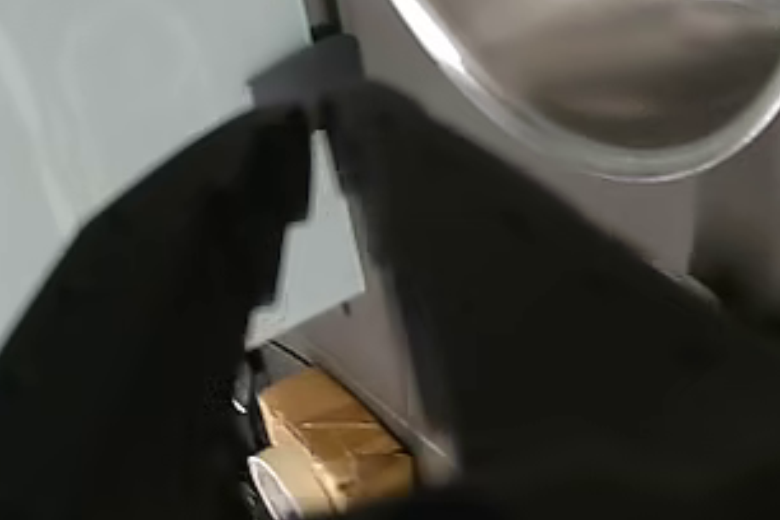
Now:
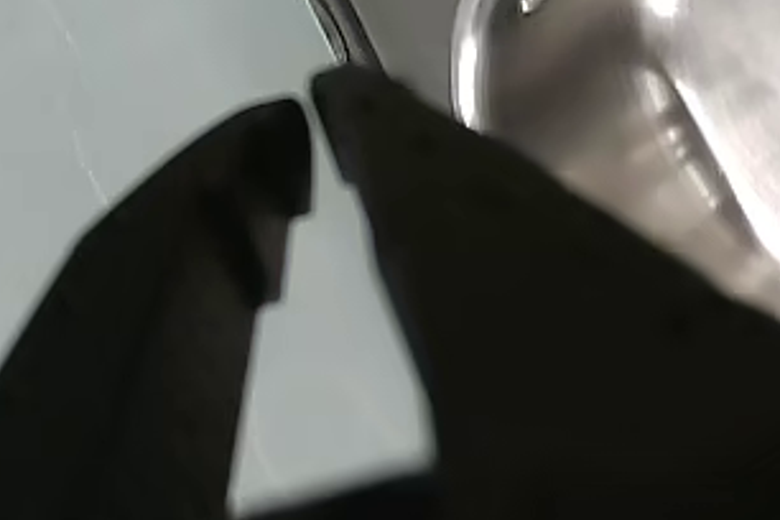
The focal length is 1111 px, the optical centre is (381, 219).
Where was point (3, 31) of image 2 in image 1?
out of view
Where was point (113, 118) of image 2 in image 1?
out of view
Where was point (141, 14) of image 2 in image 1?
out of view
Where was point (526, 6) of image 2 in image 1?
out of view
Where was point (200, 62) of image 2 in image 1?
out of view
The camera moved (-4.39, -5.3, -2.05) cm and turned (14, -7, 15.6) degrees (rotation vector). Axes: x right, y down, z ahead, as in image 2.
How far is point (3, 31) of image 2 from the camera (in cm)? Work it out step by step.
In image 1: out of view, so can't triangulate
Depth by eye ≈ 52.1 cm
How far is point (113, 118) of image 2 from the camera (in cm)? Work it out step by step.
In image 1: out of view, so can't triangulate
Depth by eye ≈ 55.3 cm
